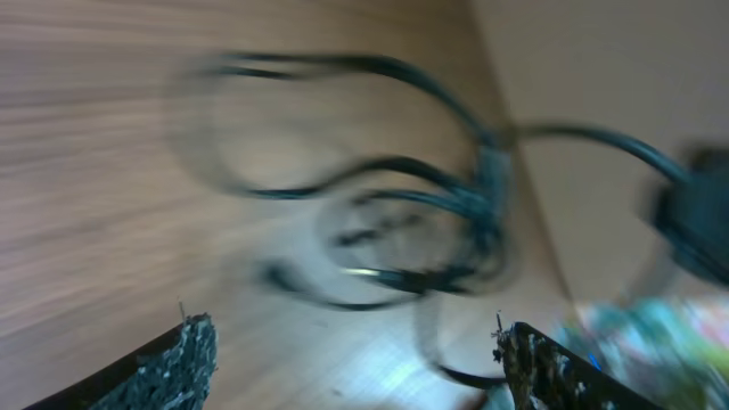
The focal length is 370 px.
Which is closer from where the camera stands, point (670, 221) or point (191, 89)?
point (670, 221)

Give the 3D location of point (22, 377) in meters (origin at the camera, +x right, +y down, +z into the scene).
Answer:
(-0.228, 0.114, 0.244)

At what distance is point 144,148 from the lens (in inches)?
12.60

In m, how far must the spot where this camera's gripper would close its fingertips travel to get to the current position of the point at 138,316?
0.273

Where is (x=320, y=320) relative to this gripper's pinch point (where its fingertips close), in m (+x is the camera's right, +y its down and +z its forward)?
(-0.048, 0.091, 0.307)

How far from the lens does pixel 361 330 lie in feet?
1.432

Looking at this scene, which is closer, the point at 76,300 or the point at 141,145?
the point at 76,300

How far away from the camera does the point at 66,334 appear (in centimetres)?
26.2

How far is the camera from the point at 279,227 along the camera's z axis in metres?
0.393

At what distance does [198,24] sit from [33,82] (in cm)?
15.8

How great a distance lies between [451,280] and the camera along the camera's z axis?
0.569 meters

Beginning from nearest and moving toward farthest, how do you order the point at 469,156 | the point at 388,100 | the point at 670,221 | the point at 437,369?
the point at 670,221
the point at 437,369
the point at 388,100
the point at 469,156

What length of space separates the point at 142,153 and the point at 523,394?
1.117 feet

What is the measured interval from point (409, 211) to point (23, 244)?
0.413 metres

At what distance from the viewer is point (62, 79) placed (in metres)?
0.291

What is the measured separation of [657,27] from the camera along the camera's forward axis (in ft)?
2.066

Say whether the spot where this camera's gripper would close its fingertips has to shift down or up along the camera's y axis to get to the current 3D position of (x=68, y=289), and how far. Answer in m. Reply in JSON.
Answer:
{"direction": "down", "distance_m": 0.028}

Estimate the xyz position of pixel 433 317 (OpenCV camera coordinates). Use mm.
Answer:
(97, 158, 524)

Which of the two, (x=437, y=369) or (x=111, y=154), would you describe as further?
(x=437, y=369)

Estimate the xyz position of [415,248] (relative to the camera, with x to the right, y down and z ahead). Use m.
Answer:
(0.071, 0.061, 0.527)

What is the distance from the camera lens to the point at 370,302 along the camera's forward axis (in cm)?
45.4

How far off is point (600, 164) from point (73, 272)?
2.777 ft

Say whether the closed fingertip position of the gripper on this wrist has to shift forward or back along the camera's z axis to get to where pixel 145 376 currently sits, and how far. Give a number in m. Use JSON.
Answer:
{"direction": "back", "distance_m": 0.029}

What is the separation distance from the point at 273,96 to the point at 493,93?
54.7 centimetres

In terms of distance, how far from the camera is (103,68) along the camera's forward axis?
0.311m

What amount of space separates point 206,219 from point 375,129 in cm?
27.0

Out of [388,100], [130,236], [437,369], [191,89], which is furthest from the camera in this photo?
[388,100]
